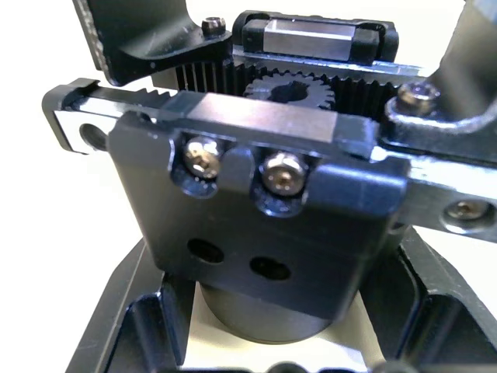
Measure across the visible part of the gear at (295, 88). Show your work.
Actual size ≈ 1.6 cm
Edge pixels: (252, 82), (334, 94)
Apparent size = √((334 − 252)² + (94 − 82)²) = 83 px
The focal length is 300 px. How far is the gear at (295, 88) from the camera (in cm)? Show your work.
Depth = focal length × actual size ÷ apparent size = 300 × 1.6 ÷ 83 = 5.8 cm
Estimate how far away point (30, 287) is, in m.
0.094
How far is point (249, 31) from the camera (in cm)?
7.0
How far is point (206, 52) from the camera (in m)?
0.066
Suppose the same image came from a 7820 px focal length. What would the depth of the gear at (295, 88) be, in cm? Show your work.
Depth = focal length × actual size ÷ apparent size = 7820 × 1.6 ÷ 83 = 150.7 cm
